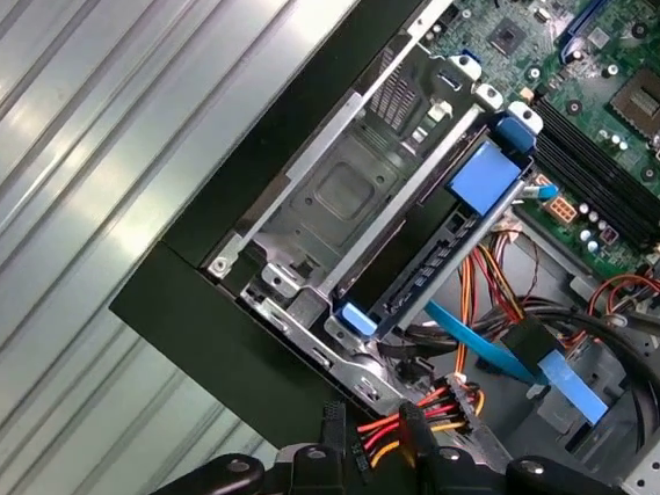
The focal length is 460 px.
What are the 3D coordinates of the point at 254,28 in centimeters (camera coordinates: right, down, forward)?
(-5.9, -17.1, 35.7)

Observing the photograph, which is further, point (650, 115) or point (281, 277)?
point (650, 115)

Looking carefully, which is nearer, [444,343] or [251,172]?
[251,172]

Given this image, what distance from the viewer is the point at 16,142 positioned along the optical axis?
0.36 metres

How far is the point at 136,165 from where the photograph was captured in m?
0.36

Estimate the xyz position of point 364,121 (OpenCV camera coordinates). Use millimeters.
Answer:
(27, -98, 354)

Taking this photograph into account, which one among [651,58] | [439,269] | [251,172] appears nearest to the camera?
[251,172]

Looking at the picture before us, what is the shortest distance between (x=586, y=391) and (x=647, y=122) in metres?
0.28

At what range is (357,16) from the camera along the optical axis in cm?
18.3

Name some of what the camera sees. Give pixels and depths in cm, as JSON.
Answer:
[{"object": "disk", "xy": [429, 269], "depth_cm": 20.8}]

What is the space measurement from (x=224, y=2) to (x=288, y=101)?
227 millimetres

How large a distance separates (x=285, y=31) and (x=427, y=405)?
0.30 m

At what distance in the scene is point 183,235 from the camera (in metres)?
0.19

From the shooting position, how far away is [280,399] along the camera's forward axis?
0.19 metres

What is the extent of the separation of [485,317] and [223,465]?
23.3 cm

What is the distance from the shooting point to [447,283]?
354 millimetres

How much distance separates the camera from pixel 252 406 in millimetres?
189

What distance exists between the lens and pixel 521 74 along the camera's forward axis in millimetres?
337
